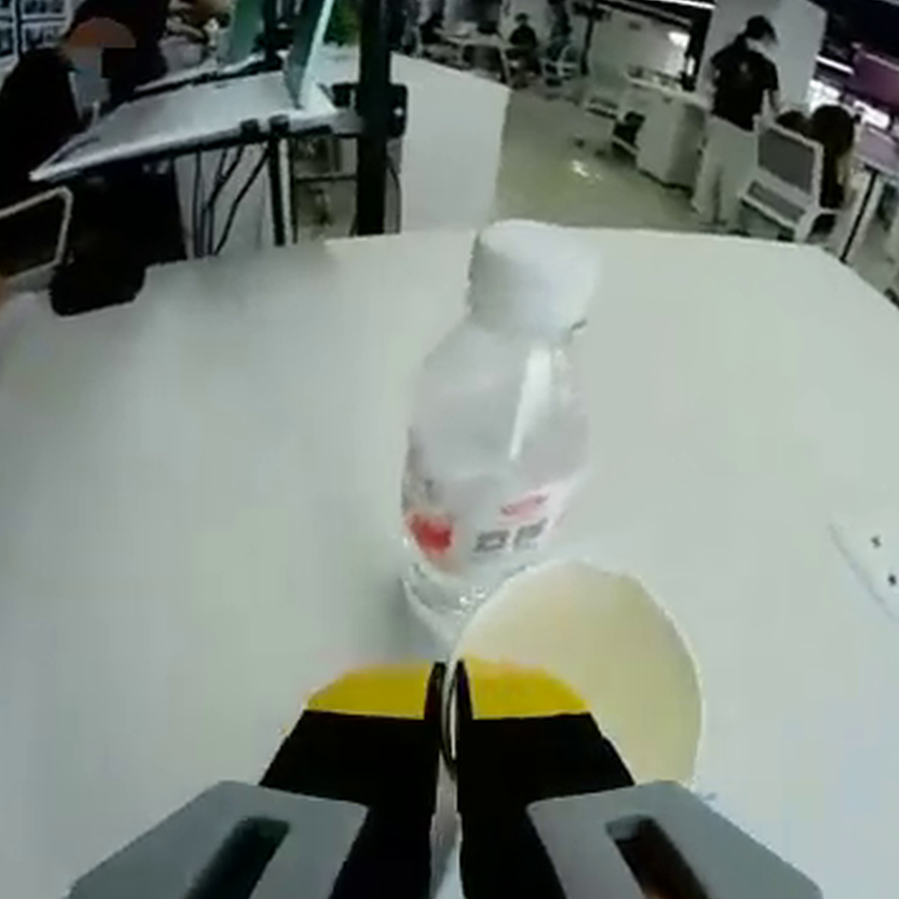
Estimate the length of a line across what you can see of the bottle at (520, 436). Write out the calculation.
Actual size ~ 5.3 cm
Opposite edges: (413, 422), (586, 445)
Size in the image = sqrt((586 - 413)**2 + (445 - 422)**2) = 175 px
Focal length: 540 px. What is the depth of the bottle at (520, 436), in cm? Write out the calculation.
Distance from the camera = focal length * actual size / size in the image = 540 * 5.3 / 175 = 16.4 cm
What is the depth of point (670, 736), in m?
0.109
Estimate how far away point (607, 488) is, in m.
0.306
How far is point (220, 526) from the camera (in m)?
0.261
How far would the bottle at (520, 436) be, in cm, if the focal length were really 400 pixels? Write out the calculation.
Distance from the camera = focal length * actual size / size in the image = 400 * 5.3 / 175 = 12.1 cm
